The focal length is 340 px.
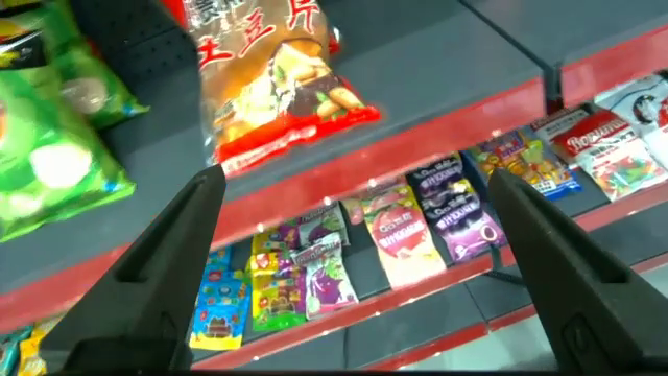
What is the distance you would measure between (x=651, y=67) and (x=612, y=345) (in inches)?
15.25

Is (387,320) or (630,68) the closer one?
(630,68)

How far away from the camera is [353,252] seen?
2.380 feet

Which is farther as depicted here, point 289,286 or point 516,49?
point 289,286

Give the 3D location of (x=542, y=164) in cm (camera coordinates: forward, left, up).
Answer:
(69.1, -41.9, 6.3)

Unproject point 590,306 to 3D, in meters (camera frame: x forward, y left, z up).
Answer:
(0.076, -0.057, -0.024)

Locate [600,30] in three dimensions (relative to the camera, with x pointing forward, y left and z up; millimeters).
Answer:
(333, -258, 160)

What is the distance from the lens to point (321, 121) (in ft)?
1.111

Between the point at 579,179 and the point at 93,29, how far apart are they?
0.858 metres

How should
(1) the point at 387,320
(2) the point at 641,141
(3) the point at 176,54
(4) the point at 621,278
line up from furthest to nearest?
1. (1) the point at 387,320
2. (2) the point at 641,141
3. (3) the point at 176,54
4. (4) the point at 621,278

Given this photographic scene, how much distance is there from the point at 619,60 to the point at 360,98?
0.795 feet

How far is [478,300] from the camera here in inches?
38.50

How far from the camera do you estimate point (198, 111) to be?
44.5 cm

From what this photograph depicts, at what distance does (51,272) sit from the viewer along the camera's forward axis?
35.3cm

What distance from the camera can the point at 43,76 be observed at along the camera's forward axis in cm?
36.4

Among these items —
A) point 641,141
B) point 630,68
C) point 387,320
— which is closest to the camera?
point 630,68

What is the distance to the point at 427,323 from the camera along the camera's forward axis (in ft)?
3.189

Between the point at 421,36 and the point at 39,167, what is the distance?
44.5 centimetres

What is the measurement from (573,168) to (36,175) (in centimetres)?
86.1

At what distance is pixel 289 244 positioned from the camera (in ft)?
2.503

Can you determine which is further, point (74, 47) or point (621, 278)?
point (74, 47)

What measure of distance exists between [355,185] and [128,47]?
1.302 feet

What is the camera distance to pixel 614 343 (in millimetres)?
70
